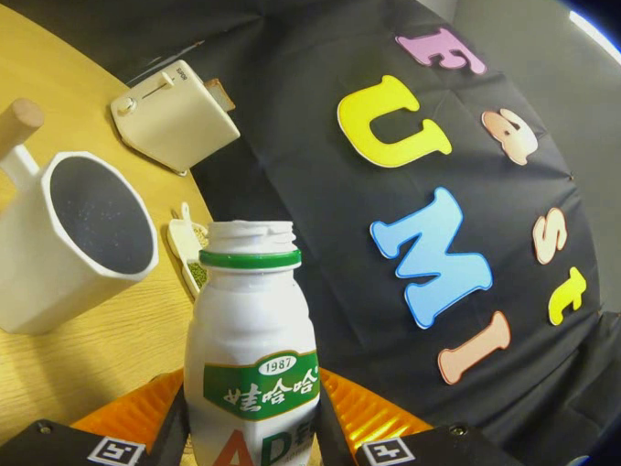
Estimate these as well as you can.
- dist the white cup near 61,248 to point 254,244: 0.069 m
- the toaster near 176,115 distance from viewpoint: 0.364 m
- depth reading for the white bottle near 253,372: 0.086 m
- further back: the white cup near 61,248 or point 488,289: Point 488,289
